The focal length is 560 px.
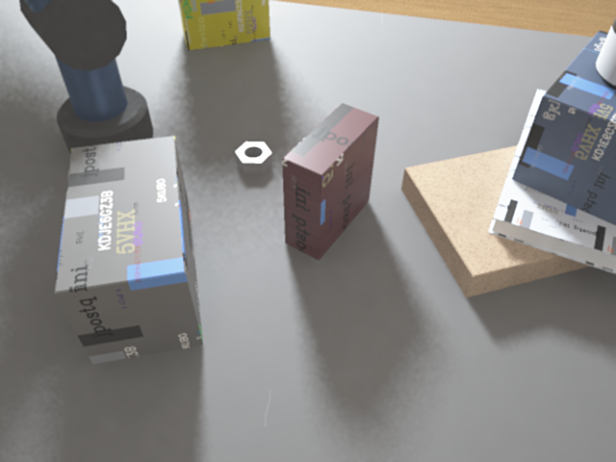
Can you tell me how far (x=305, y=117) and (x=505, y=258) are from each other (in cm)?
23.2

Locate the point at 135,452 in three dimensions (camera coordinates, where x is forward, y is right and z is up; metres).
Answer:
(0.308, -0.095, -0.122)

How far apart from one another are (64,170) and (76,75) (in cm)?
8.5

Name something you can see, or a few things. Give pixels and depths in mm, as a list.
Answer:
- box [128,251]: 309 mm
- nut [253,158]: 477 mm

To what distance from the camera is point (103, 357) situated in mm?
341

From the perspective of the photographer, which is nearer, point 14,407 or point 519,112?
point 14,407

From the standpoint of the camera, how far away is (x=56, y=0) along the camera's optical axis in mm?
374

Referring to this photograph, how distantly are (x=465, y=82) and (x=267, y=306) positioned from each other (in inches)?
12.94

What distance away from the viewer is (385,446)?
12.27 inches

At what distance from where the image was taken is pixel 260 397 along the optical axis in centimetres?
33.0

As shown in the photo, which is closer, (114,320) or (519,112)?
(114,320)

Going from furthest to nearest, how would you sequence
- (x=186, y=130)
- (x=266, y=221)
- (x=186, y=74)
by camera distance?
1. (x=186, y=74)
2. (x=186, y=130)
3. (x=266, y=221)

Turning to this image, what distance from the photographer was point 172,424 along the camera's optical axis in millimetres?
319

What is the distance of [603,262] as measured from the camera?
0.365 metres

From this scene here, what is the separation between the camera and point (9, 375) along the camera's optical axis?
13.34 inches

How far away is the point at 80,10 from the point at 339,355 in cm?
28.9

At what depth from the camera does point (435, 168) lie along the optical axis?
43.4cm

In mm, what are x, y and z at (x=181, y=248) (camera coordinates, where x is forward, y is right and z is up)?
(311, -70, -10)
